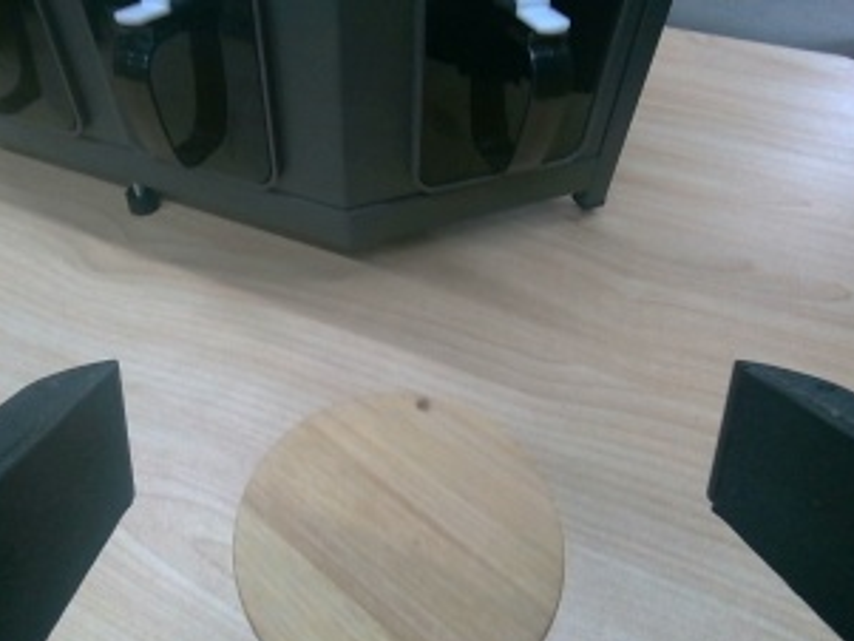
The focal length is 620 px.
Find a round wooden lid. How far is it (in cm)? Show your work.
Position in the image: (401, 545)
Edges: (236, 537), (563, 537)
Size in the image = 563 - 236 = 327 px
Physical size: about 6.4 cm
Depth = focal length * physical size / size in the image = 620 * 6.4 / 327 = 12.1 cm
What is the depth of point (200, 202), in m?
0.32
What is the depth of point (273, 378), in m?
0.25
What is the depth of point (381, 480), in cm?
13.0
